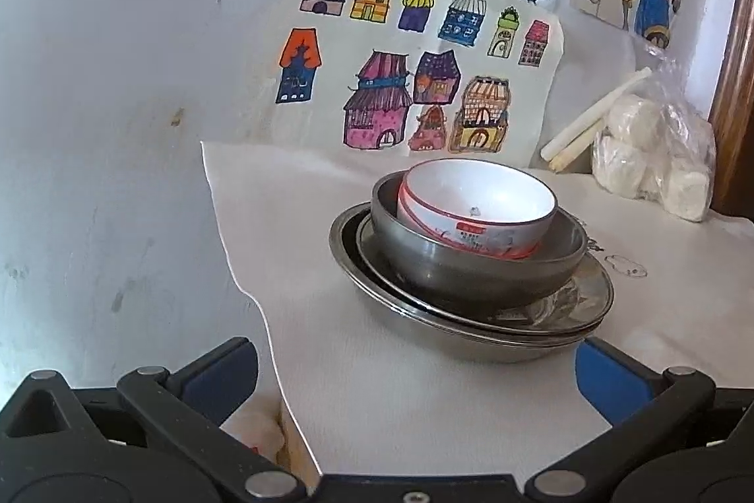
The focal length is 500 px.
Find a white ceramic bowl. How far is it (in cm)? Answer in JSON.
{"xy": [508, 204], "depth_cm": 28.3}
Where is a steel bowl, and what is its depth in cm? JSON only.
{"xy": [478, 282], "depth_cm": 23.8}
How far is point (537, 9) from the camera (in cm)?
57.3
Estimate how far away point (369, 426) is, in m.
0.186
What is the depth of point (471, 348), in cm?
23.2
